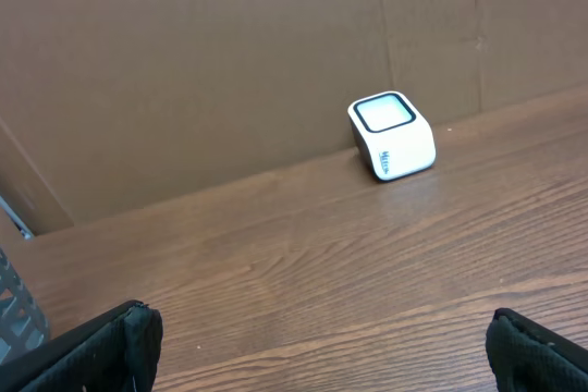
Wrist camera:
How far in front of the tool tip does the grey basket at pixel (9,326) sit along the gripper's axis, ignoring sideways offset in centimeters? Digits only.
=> 13.5
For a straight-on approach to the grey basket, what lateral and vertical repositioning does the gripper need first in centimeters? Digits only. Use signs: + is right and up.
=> [-24.8, -14.5]
